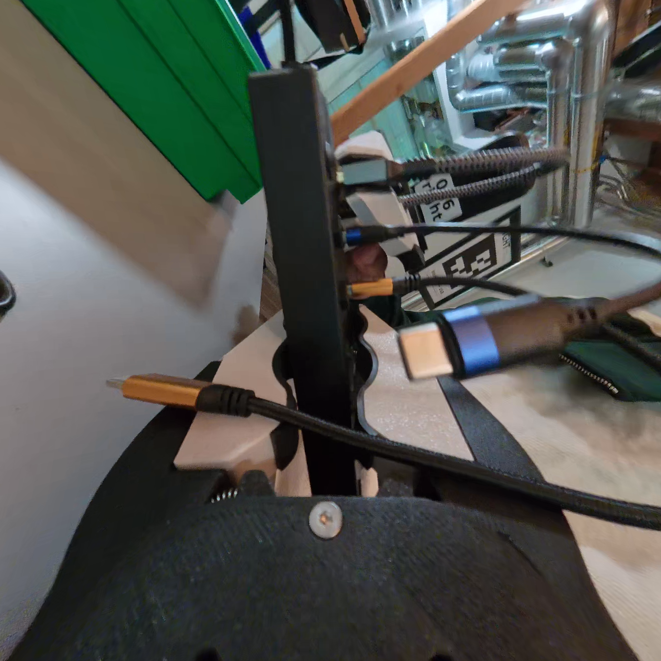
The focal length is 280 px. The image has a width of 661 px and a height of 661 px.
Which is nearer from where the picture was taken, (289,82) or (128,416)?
(289,82)

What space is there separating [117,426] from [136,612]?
0.085 metres

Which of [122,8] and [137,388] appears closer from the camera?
[137,388]

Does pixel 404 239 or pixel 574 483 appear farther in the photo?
pixel 574 483

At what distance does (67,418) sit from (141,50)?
0.242 meters

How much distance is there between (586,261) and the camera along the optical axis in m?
2.500

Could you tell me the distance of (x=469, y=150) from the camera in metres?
3.475

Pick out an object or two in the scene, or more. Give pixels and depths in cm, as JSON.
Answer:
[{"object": "black USB hub", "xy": [293, 214], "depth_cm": 7.9}, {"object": "grey braided plug", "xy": [365, 172], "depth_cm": 11.6}, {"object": "loose blue-collared plug", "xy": [447, 343], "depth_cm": 8.7}, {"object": "loose gold plug", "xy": [161, 389], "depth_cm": 7.0}, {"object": "green bin", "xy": [161, 89], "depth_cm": 20.2}]

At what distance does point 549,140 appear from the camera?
2291mm

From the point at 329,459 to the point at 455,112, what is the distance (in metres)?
4.815

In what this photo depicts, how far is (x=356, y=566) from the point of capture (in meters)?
0.045

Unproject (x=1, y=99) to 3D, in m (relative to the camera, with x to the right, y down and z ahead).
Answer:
(-0.152, -0.107, 0.129)

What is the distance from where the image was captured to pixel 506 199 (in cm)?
20.5

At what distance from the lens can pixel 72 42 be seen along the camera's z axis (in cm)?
18.4

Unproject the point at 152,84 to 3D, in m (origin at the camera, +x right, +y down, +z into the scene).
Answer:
(-0.128, -0.178, 0.200)

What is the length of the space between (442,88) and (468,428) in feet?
15.190

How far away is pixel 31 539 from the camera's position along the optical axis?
0.075 m

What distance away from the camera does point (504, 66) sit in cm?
237.4
